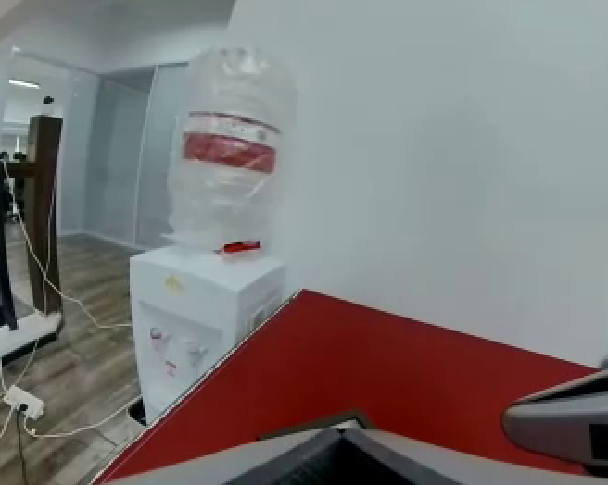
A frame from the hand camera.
Is the camera closer to the surface at (93, 274) than to the surface at (132, 243)?

Yes

the depth at the surface at (486, 397)? Roughly is fine. Spell it out.

Forty-two centimetres

In terms of distance from the camera, by what margin does the surface at (477, 147) exceed the surface at (551, 421)? Roughly is fine. Spell it out.

Fifty-eight centimetres

Depth estimate for the surface at (208, 380), please. Roughly is fine. Spell it out.

Thirty-eight centimetres

How far off is the surface at (373, 384) from whoever took this picture? Roughly is fine. Spell it out.

Forty-three centimetres

How far do you reckon the surface at (93, 274) is from the surface at (477, 147)? Roughly is fine. Spell it out.

Three hundred twenty-five centimetres

Estimate how far the surface at (132, 243) lies from the surface at (208, 380) in the physical scene. Roughly is fine. Spell it out.

Four hundred three centimetres

